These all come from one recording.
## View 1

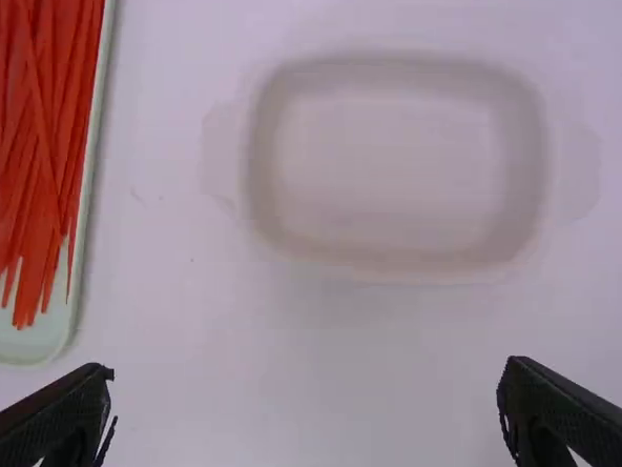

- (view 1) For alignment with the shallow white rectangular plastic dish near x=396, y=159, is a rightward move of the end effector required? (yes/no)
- Yes.
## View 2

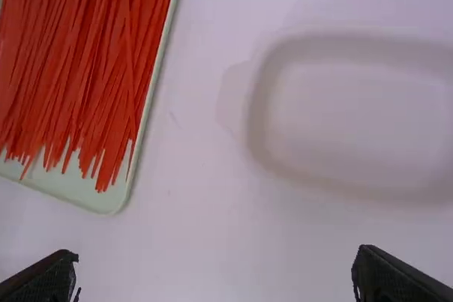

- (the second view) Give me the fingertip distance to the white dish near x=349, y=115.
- Approx. 22.8 centimeters.
